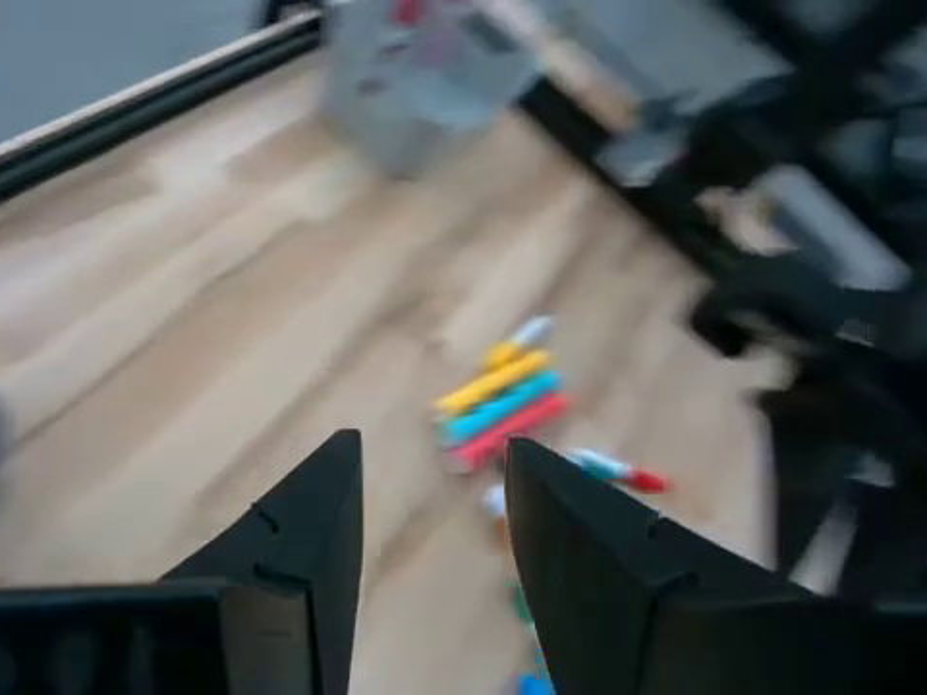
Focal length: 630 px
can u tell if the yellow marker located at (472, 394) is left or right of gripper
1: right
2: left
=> 1
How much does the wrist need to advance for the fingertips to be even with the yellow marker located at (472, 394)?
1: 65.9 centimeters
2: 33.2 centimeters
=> 2
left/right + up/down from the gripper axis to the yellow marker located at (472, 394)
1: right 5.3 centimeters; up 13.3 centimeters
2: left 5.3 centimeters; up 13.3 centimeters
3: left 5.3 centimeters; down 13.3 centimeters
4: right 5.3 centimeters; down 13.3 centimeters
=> 4
